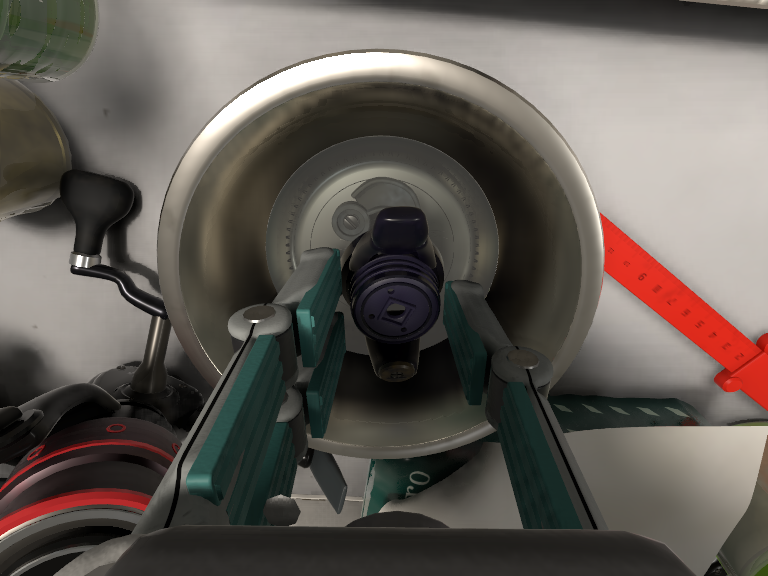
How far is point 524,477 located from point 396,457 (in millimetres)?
79

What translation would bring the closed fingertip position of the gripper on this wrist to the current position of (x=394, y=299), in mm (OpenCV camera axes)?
(0, -9, 3)

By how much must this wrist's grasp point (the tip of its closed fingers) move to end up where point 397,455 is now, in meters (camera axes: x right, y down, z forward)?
(0.002, 0.050, 0.013)

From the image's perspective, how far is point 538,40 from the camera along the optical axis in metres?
0.13

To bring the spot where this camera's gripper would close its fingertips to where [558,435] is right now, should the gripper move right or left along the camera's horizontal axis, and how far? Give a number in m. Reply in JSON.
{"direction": "right", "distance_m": 0.033}

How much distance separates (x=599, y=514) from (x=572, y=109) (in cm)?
13.3

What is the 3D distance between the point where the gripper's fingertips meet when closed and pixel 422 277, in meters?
0.02

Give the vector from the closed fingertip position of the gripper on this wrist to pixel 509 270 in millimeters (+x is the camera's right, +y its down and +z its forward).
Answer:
(45, -20, 15)

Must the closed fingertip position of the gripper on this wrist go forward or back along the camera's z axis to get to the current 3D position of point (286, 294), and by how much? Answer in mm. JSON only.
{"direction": "back", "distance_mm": 27}

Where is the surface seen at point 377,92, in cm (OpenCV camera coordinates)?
(-0.2, -5.1, 10.0)

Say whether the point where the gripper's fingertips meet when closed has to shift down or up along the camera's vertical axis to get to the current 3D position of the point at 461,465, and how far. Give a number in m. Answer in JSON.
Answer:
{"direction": "down", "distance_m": 0.058}

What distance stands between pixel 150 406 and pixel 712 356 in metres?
0.25

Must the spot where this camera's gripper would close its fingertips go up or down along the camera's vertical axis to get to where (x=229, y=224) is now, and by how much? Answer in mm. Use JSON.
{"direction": "up", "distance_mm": 35}

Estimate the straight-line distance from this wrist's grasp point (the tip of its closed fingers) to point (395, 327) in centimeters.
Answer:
1.2

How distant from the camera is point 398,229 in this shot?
0.354 ft

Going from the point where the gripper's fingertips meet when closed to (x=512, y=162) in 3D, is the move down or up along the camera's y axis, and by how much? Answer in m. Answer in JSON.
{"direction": "up", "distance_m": 0.051}

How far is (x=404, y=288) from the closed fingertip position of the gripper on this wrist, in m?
0.01

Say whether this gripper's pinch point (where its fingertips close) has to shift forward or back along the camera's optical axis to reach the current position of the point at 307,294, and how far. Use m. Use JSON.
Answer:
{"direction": "back", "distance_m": 0.027}

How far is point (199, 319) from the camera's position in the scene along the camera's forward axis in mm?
125

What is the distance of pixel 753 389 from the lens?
18.7 cm
